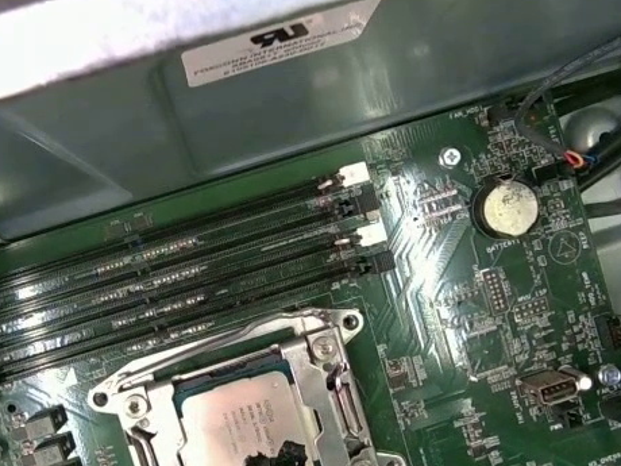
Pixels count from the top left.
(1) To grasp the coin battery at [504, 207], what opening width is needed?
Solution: 2.3cm
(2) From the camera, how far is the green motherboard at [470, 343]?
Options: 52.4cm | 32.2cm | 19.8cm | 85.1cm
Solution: 19.8cm
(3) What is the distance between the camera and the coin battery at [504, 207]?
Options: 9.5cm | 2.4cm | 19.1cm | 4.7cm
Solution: 19.1cm
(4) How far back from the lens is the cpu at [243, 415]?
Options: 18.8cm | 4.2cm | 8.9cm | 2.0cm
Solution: 18.8cm
